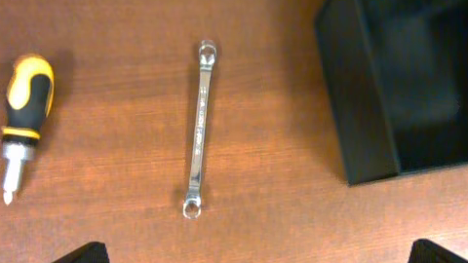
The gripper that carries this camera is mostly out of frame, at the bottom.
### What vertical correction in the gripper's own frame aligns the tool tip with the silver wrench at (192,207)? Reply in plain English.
You'd move 4.0in down.

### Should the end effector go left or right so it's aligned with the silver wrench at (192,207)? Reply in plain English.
Left!

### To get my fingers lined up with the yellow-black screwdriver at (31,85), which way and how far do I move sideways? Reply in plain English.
It's 7.2in left.

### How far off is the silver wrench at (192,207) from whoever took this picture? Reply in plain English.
Somewhere near 11.1in.

